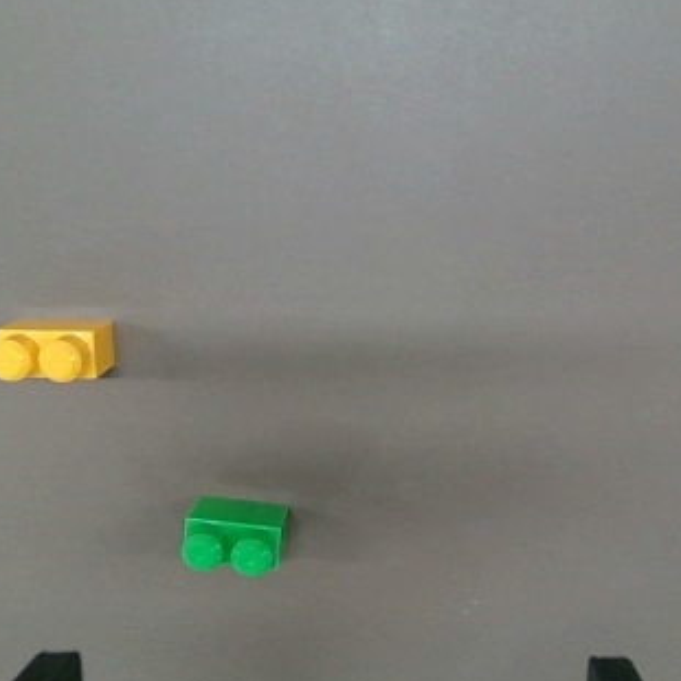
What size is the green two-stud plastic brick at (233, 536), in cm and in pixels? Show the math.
True size: about 6.4 cm
Opposite edges: (184, 530), (282, 542)
Apparent size = sqrt((282 - 184)^2 + (542 - 530)^2) = 99 px
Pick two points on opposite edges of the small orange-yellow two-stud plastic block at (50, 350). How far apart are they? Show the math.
True size: about 3.6 cm
Opposite edges: (50, 321), (50, 378)
Apparent size = 378 - 321 = 57 px
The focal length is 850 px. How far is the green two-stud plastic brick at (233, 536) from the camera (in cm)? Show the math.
Depth = focal length * true size / apparent size = 850 * 6.4 / 99 = 54.9 cm
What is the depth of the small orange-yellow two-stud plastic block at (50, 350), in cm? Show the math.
Depth = focal length * true size / apparent size = 850 * 3.6 / 57 = 53.7 cm
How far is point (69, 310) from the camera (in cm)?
55.8
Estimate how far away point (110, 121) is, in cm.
53.0
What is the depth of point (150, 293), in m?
0.56
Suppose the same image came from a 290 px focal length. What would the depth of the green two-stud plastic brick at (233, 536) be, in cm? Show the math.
Depth = focal length * true size / apparent size = 290 * 6.4 / 99 = 18.7 cm
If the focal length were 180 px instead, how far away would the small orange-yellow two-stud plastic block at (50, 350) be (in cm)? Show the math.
Depth = focal length * true size / apparent size = 180 * 3.6 / 57 = 11.4 cm
